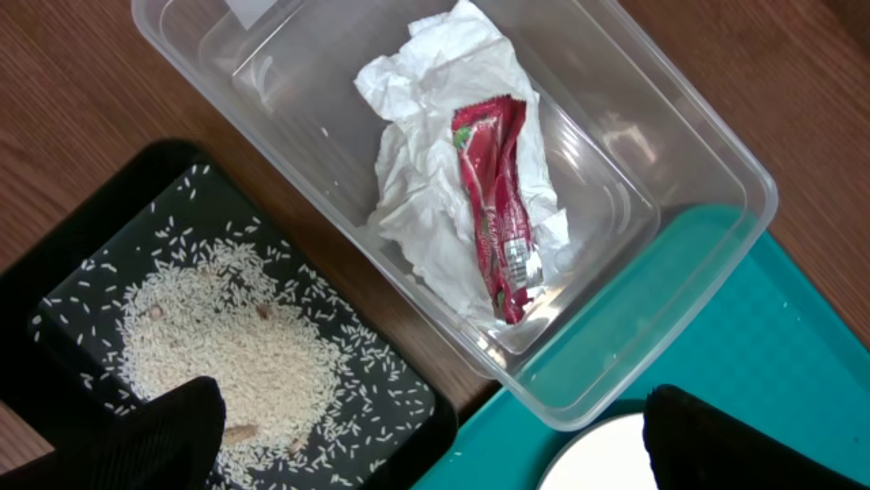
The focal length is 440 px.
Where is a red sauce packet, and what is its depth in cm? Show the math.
Location: (487, 121)
Edges: (487, 101), (506, 322)
Apparent span = sqrt((506 - 487)^2 + (322 - 101)^2) = 222 px
Actual span: about 13.5 cm
Depth = focal length * actual span / apparent span = 440 * 13.5 / 222 = 26.8 cm
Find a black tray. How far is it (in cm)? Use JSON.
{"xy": [101, 245], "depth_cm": 29.8}
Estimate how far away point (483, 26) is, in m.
0.303
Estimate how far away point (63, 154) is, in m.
0.298
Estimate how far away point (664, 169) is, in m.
0.309
